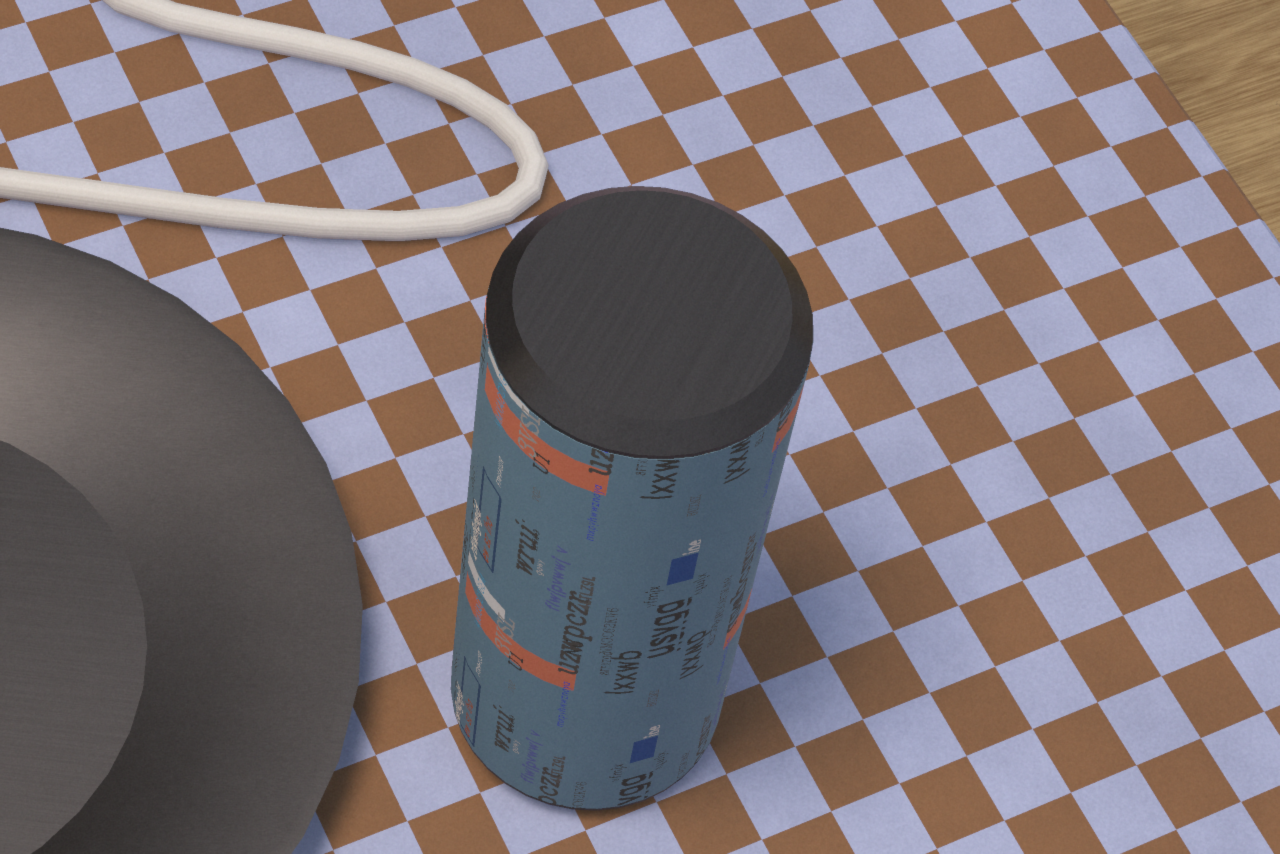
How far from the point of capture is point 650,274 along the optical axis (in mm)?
480

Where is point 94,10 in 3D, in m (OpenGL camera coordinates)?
(-0.122, 0.093, -0.672)

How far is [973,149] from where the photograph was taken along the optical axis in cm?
67.5

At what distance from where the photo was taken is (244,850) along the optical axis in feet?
1.797

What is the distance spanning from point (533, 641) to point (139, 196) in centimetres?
16.8

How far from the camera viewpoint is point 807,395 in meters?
0.633

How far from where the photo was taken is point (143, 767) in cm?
56.4

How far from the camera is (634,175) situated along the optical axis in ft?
2.169

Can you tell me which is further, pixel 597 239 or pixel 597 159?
pixel 597 159

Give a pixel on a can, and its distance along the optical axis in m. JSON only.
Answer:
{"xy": [620, 488], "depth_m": 0.475}

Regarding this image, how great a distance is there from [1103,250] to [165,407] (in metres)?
0.210

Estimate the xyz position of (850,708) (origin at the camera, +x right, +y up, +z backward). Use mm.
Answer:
(42, -56, -593)

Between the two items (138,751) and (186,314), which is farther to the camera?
(186,314)

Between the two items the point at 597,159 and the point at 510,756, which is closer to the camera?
the point at 510,756

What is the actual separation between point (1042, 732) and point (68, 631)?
0.632ft

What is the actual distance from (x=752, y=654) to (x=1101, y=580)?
2.98 inches

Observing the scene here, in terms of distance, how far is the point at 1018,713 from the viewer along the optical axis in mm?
596

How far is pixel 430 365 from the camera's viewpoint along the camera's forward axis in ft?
2.061
